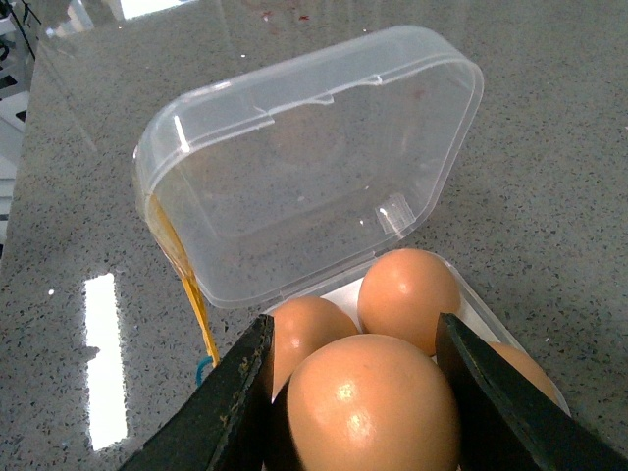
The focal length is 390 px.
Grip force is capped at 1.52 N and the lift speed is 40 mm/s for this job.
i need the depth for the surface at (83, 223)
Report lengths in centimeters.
27.7 centimeters.
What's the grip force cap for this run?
The grip force is capped at 1.52 N.
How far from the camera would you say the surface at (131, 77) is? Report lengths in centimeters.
41.5 centimeters.
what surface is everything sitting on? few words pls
A shiny, speckled grey-brown countertop
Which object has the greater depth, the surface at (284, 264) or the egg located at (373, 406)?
The surface at (284, 264).
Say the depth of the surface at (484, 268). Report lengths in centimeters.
21.6 centimeters.
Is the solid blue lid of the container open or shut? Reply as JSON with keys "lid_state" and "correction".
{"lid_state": "open", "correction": "The lid is clear, not solid blue."}
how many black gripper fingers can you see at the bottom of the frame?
Two black gripper fingers are visible.
